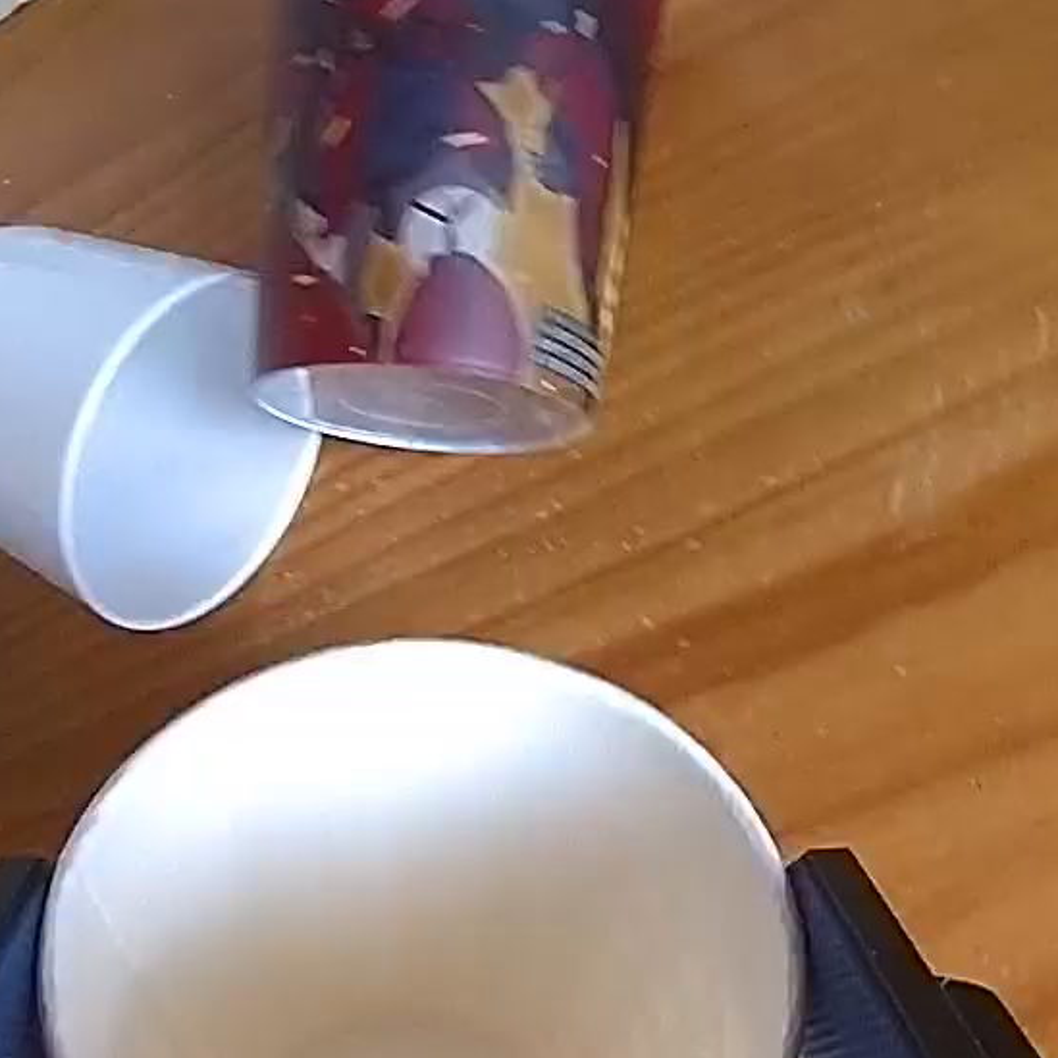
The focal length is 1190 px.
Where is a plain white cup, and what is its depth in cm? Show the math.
Location: (52, 384)
Endpoints: (1, 546), (192, 260)
Apparent size = sqrt((192 - 1)^2 + (546 - 260)^2) = 344 px
True size ≈ 5.9 cm
Depth = focal length * true size / apparent size = 1190 * 5.9 / 344 = 20.4 cm
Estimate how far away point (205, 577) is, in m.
0.219
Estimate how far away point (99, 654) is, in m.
0.241
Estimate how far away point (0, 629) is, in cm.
25.7
